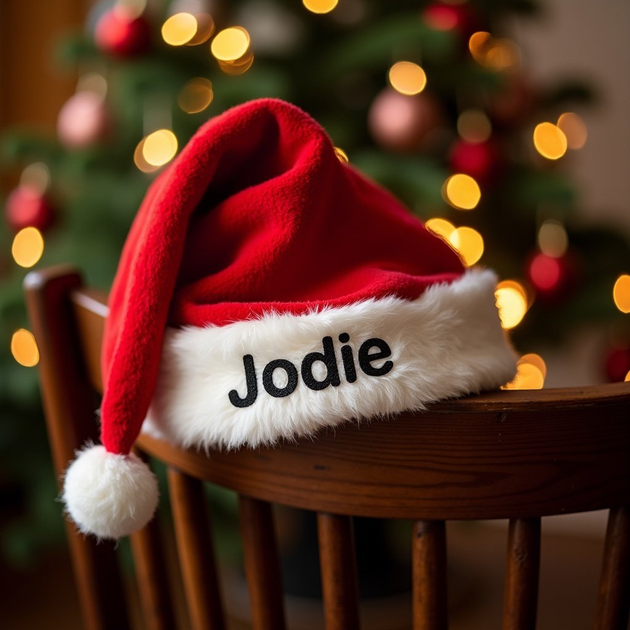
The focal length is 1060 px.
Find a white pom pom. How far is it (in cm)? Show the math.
Pixel: (109, 493)
Endpoints: (66, 474), (153, 512)
Span in pixels = √((153 - 66)² + (512 - 474)²) = 95 px
Real span ≈ 6.0 cm
Distance from the camera = focal length · real span / span in pixels = 1060 · 6.0 / 95 = 66.9 cm
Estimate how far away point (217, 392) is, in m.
0.652
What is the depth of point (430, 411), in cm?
59.4
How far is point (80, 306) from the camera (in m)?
0.788
